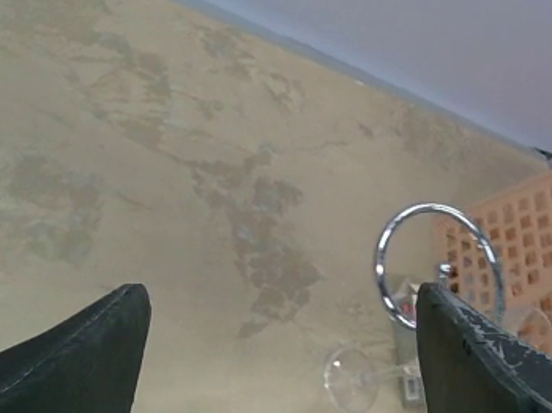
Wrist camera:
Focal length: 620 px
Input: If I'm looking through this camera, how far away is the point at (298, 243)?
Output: About 62.0 cm
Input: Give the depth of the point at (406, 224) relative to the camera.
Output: About 72.1 cm
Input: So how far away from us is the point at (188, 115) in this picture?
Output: About 59.8 cm
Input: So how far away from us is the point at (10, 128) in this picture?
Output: About 49.5 cm
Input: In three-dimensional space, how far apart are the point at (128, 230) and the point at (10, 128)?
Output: About 12.2 cm
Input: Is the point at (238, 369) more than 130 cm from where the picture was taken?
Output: No
